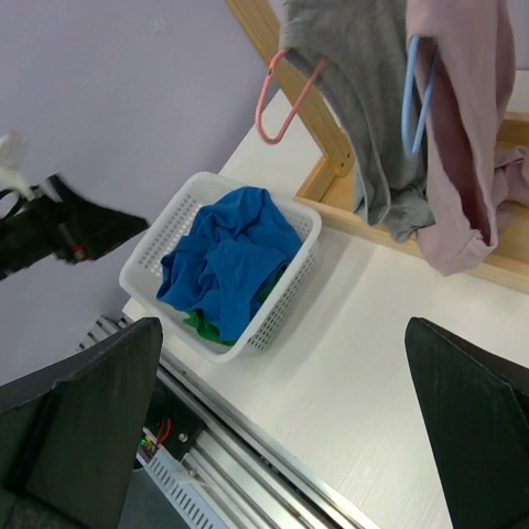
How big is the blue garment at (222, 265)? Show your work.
Actual size ≈ 21.7 cm
Edge pixels: (192, 310), (269, 196)
Apparent size = √((269 - 192)² + (310 - 196)²) = 138 px
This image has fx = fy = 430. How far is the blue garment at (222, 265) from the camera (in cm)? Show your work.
Distance from the camera = focal length × actual size / apparent size = 430 × 21.7 / 138 = 67.6 cm
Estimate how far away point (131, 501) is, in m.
0.68
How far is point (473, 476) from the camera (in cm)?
9.6
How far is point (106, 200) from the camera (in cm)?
86.3
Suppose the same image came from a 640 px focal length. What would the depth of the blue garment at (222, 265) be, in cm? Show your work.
Distance from the camera = focal length × actual size / apparent size = 640 × 21.7 / 138 = 100.6 cm
